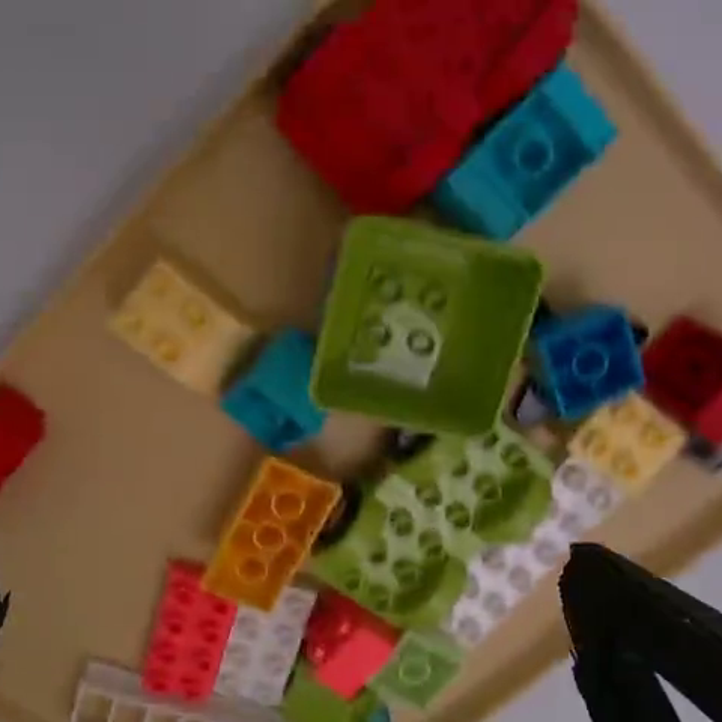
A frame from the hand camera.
Operator: Determine the axial distance between the fingertips and the red block at (x=193, y=624). Round it.
Robot: 4 inches
Operator: Determine if the end effector, advanced 2.5 inches along its pointing direction, would still be short of the yellow plastic toy-vehicle block at (x=269, y=537). Return a boolean.
Robot: true
Operator: Left or right: which way must the jaws travel to line up with the red block at (x=193, y=624)?
Robot: left
Operator: Identify whether the end effector should move up or down in the wrist image to point at the red block at (x=193, y=624).
Robot: down
